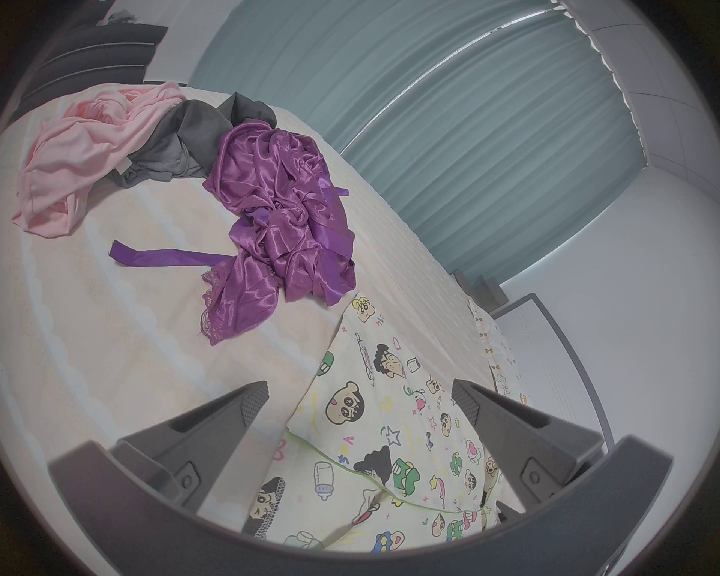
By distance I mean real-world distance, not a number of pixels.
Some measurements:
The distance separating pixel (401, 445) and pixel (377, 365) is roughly 11.1 centimetres.
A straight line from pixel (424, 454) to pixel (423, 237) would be 140.0 centimetres long.
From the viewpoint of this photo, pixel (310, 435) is 14.4 centimetres away.
